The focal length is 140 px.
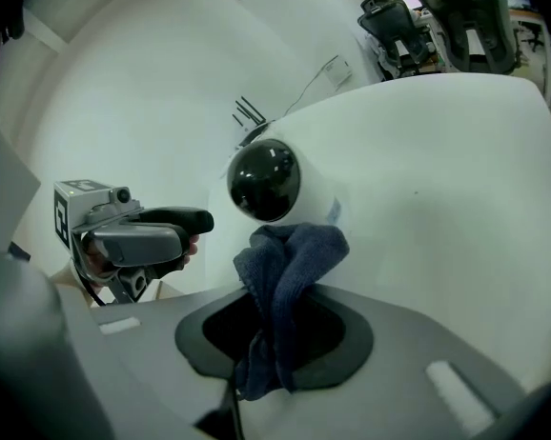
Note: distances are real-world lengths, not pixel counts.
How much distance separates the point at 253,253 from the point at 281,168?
0.197ft

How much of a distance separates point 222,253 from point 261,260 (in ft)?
0.804

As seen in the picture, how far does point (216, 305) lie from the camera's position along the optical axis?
0.070 meters

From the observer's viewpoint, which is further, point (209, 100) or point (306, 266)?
point (209, 100)

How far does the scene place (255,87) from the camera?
0.804 m

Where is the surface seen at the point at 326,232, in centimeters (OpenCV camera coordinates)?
(3.6, 0.9, 9.8)

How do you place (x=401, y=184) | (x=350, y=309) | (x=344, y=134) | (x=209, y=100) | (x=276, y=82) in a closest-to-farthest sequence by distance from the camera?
(x=350, y=309) < (x=401, y=184) < (x=344, y=134) < (x=209, y=100) < (x=276, y=82)

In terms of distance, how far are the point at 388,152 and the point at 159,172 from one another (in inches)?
45.33

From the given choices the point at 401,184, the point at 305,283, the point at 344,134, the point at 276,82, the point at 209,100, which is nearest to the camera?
the point at 305,283

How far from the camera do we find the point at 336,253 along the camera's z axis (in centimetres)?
9.5

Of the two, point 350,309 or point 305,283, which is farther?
point 305,283

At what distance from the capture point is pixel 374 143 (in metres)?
0.153

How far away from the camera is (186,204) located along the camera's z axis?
3.102 feet

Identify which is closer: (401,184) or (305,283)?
(305,283)

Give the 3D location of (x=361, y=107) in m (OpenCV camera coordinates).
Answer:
(0.169, -0.219, 0.208)

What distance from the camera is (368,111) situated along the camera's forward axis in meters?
0.188

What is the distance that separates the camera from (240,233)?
29.3 cm

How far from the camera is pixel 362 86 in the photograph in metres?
0.873

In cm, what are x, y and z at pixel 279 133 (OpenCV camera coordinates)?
(1.5, -31.1, 46.9)

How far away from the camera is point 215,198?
65.8 centimetres

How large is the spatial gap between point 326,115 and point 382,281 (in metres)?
0.370

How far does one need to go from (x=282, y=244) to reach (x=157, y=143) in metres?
1.110

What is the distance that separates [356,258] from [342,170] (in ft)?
0.388
